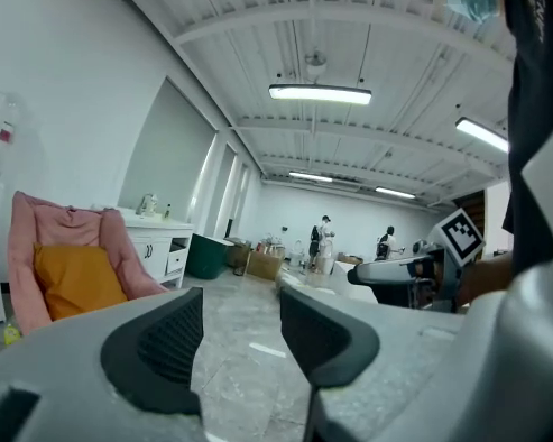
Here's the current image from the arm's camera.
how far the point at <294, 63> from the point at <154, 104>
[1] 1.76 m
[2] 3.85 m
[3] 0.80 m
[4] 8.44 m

[1]

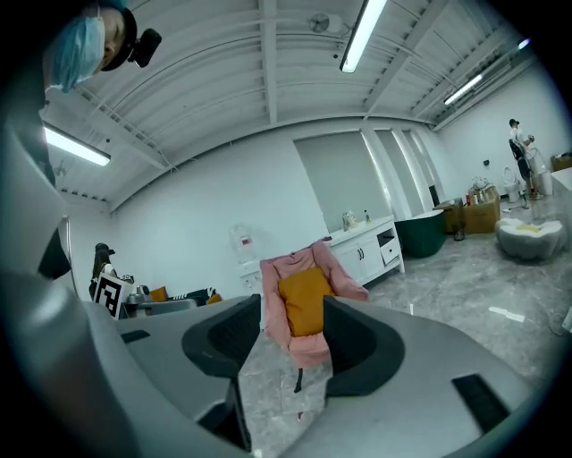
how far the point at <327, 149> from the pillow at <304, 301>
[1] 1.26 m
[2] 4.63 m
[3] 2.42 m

[3]

